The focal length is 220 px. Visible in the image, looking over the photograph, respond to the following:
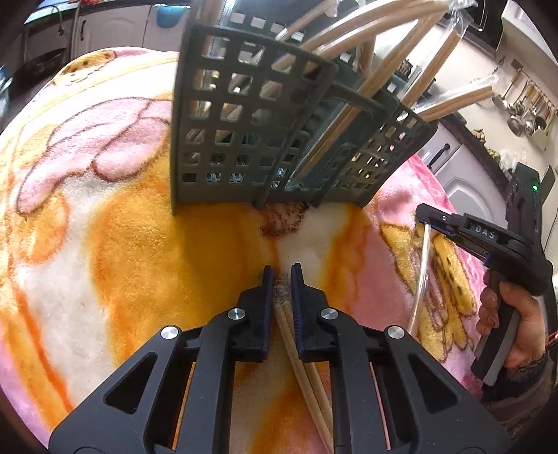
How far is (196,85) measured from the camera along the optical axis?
68mm

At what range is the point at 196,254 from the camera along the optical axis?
0.371 ft

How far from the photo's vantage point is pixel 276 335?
104 mm

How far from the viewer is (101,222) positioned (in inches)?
3.81

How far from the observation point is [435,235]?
9.81 inches

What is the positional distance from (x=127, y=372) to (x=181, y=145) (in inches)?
3.78

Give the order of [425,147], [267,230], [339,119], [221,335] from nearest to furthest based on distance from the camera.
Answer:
[221,335]
[339,119]
[267,230]
[425,147]

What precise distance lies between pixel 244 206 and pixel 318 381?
11.8 cm

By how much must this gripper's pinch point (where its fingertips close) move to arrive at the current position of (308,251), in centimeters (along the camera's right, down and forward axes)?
(2.1, -1.5, 1.3)

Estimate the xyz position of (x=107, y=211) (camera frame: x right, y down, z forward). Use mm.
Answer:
(-106, -7, 102)

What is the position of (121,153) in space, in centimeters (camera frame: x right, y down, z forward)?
(-12.2, -5.4, 12.9)

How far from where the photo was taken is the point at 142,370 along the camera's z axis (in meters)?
0.046

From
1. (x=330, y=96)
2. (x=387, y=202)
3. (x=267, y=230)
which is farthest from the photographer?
(x=387, y=202)

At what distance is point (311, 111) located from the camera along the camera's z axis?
0.094 meters

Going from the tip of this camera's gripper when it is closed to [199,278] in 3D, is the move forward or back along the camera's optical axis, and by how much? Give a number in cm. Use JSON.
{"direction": "back", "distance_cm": 2.4}

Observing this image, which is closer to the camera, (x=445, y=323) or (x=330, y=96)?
(x=330, y=96)

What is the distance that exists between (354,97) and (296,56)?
0.040 m

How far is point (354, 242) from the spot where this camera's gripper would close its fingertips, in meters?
0.075

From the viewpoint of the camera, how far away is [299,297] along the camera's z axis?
90 mm

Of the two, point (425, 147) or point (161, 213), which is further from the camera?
point (425, 147)

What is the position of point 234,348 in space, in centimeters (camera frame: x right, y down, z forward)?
(-1.5, 4.4, 6.4)

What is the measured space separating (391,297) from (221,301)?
0.132 meters

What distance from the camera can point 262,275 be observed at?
0.122 meters

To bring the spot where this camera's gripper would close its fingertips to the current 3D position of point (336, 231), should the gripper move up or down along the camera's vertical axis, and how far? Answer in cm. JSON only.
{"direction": "up", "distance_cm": 2.8}

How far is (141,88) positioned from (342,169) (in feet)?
0.843

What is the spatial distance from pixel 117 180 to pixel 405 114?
202 mm

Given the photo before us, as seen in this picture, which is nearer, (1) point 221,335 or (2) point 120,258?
(1) point 221,335
